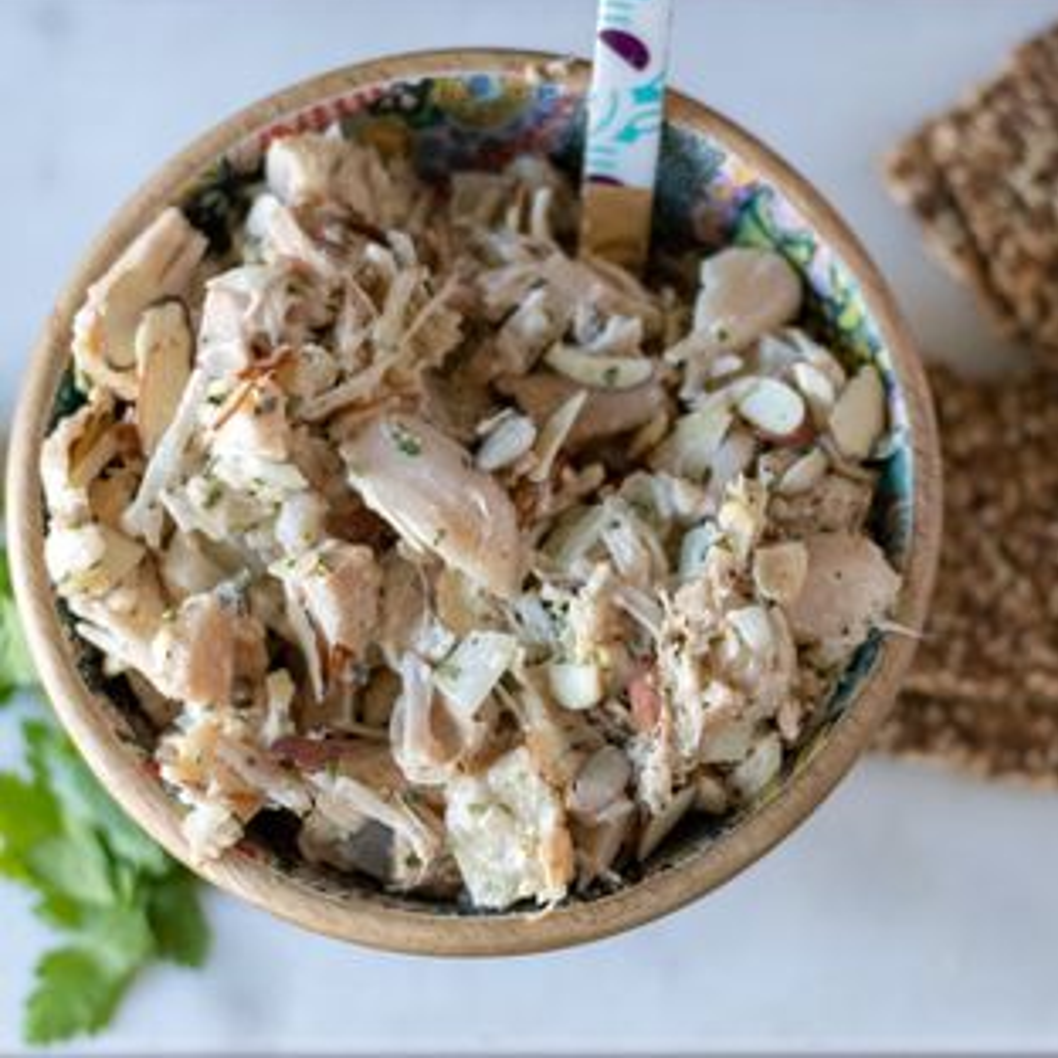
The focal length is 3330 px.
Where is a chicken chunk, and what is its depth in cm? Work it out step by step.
Location: (435, 500)
Edges: (357, 428), (520, 574)
Size in the image = sqrt((520 - 357)^2 + (574 - 428)^2) = 219 px
Physical size ≈ 3.1 cm
Distance = focal length * physical size / size in the image = 3330 * 3.1 / 219 = 47.1 cm
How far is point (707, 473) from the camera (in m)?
0.492
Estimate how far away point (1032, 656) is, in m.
0.573
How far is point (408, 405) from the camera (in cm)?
48.1
